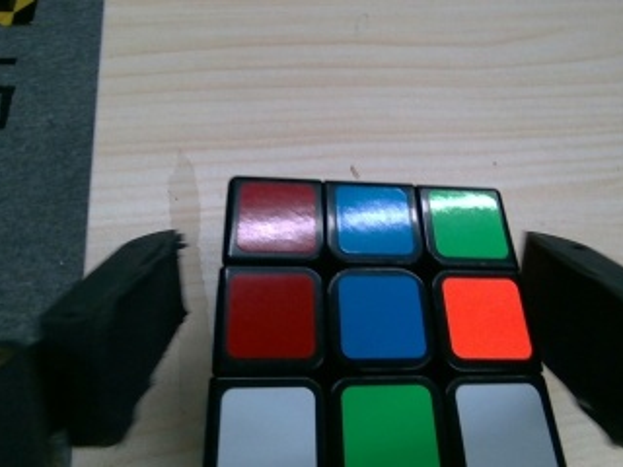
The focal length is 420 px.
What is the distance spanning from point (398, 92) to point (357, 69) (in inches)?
0.80

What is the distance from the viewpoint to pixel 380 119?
0.168 m

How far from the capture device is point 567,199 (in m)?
0.158

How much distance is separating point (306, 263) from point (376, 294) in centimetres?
1.4

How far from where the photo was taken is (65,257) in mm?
775

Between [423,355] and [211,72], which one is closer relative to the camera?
[423,355]

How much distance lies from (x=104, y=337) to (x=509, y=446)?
2.51 inches

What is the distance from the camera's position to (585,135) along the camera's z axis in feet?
0.571

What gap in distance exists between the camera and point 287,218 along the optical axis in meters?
0.081

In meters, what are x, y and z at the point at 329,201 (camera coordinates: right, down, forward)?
(0.004, -0.006, 0.083)

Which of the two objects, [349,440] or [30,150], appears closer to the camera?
[349,440]

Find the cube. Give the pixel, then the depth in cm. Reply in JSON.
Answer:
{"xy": [376, 322], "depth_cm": 7.3}

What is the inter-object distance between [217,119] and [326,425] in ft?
0.414

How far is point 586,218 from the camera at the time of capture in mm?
155

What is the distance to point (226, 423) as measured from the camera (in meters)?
0.064

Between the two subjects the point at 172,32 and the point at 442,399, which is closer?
the point at 442,399

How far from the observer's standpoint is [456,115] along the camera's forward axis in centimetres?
17.2

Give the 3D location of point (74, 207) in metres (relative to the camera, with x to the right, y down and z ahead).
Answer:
(-0.460, -0.051, 0.818)
